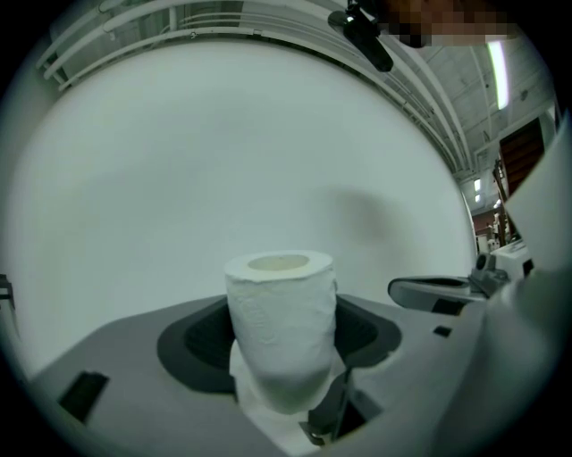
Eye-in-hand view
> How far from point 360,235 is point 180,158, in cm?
31.5
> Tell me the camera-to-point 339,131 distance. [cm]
28.2
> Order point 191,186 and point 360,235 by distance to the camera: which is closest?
point 191,186
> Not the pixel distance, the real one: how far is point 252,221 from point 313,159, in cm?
16.1
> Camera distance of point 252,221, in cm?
16.8
